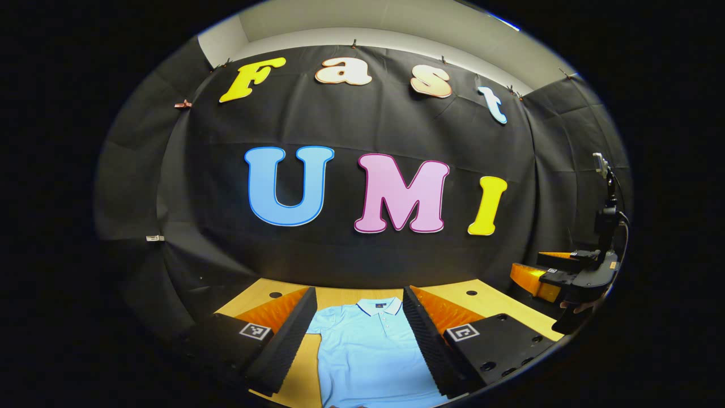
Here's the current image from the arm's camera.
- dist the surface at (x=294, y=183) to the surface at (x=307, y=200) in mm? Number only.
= 81
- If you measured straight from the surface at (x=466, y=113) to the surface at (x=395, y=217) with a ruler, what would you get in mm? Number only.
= 639
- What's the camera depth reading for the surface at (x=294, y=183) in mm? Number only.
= 595
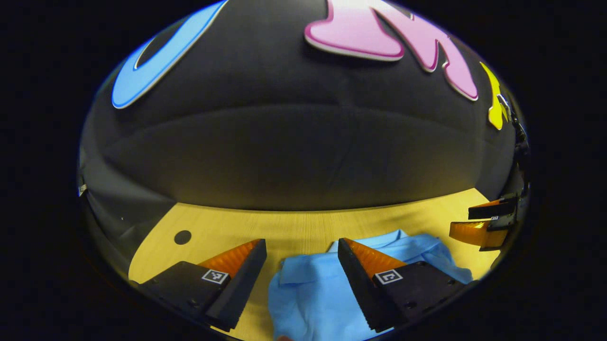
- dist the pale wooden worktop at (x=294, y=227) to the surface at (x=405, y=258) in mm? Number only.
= 227
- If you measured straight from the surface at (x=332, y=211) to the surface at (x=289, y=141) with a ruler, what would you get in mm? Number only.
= 206
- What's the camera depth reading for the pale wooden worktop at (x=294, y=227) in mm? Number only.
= 273
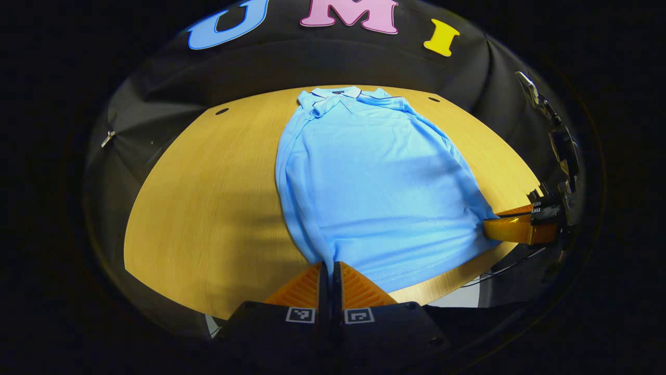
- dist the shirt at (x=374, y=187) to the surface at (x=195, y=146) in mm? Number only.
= 417
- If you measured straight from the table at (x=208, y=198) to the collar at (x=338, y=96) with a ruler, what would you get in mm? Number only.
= 429
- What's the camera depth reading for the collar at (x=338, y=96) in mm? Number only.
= 404
